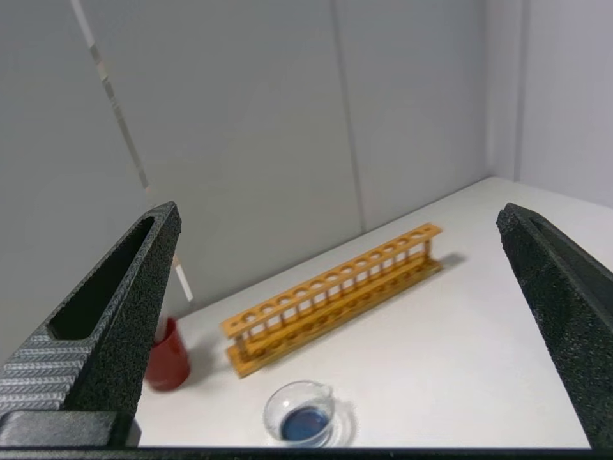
Ranking pixel (122, 218) and the container at pixel (302, 414) by distance from the camera, which comes out farther?
Pixel (122, 218), it's more distant.
What's the depth of the cup at pixel (168, 361) in this frame?
I'd estimate 605 millimetres.
Camera distance of pixel (295, 355)?
626 millimetres or so.
Please verify whether the lens is less than 200 millimetres from pixel (544, 385).
No.
